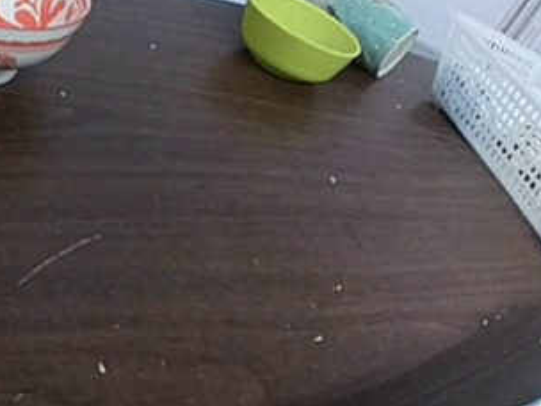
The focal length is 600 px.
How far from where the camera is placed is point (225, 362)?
0.27m

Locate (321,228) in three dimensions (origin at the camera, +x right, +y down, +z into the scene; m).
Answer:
(0.033, 0.017, 0.388)

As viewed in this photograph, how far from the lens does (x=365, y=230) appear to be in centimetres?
41.2

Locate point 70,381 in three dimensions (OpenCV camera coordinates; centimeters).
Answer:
(-8.1, 7.1, 22.3)

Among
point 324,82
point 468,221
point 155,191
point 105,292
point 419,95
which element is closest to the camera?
point 105,292

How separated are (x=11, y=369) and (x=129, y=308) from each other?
66mm

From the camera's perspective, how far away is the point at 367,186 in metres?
0.46

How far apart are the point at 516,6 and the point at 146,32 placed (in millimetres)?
674

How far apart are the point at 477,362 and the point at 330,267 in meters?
0.12

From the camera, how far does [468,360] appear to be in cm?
36.2

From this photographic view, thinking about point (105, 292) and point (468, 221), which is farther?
point (468, 221)

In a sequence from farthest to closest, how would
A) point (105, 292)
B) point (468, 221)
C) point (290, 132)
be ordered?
point (468, 221)
point (290, 132)
point (105, 292)

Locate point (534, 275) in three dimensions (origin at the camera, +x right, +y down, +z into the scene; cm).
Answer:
(24.0, 5.9, 50.5)

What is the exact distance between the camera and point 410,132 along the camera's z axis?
591 mm

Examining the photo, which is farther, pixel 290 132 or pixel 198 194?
pixel 290 132

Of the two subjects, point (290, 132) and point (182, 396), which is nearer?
point (182, 396)

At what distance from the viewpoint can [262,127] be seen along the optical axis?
0.45m

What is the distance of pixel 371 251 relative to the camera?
0.40 meters

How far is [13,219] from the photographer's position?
0.890ft

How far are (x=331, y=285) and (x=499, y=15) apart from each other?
734mm

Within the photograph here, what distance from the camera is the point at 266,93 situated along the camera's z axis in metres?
0.50

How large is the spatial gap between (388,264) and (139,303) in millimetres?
189

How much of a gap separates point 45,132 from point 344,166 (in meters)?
0.23
